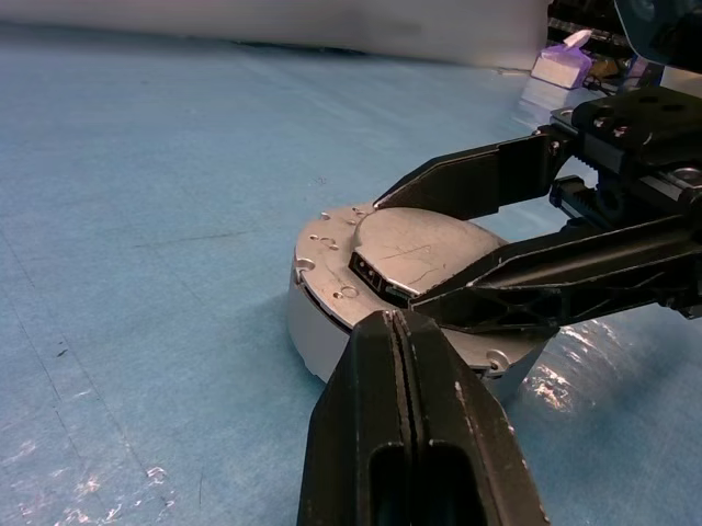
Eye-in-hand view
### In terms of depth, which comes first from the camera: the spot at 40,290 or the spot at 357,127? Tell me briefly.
Looks like the spot at 40,290.

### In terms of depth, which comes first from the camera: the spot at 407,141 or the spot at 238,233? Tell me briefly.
Looks like the spot at 238,233.

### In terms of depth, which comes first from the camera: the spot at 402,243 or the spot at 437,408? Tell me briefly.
Looks like the spot at 437,408.

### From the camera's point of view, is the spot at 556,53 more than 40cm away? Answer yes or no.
yes

